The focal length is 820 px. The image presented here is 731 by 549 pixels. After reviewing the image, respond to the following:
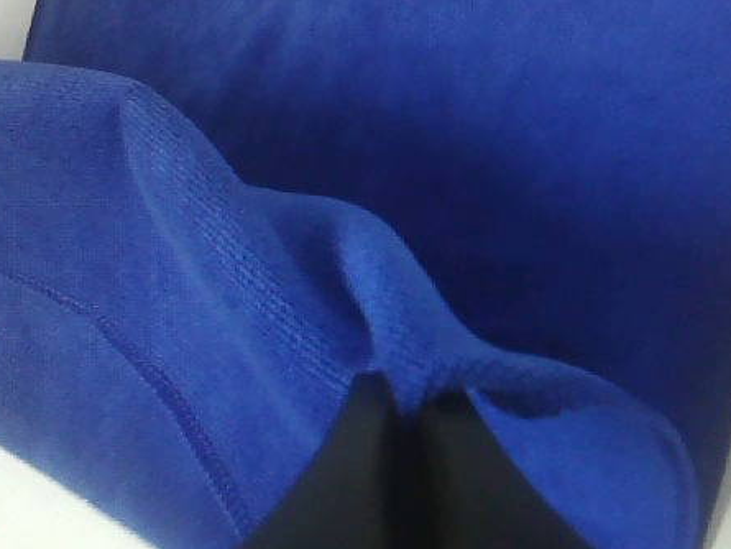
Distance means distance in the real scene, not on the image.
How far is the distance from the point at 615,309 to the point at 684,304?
0.018 m

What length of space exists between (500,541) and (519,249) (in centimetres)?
16.2

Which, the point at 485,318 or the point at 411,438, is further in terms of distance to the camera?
the point at 485,318

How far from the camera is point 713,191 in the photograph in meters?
0.210

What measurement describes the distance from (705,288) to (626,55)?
66 millimetres

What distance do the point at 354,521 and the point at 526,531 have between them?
16mm

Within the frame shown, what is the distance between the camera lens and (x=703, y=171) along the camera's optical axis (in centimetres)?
21.0

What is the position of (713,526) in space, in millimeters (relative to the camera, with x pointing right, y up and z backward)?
(95, -69, -228)

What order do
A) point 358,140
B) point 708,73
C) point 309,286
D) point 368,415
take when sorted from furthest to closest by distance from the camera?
point 358,140, point 708,73, point 309,286, point 368,415

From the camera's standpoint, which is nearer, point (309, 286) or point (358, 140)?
point (309, 286)

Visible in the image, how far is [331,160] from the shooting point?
0.262m

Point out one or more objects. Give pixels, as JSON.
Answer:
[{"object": "towel", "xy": [202, 265]}]

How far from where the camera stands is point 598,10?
0.221 meters

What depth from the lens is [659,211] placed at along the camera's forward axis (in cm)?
21.5

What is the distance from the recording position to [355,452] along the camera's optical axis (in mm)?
93

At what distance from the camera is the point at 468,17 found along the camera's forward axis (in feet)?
0.785

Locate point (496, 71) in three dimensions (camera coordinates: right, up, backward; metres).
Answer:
(0.038, 0.059, -0.235)

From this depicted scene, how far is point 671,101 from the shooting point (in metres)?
0.213
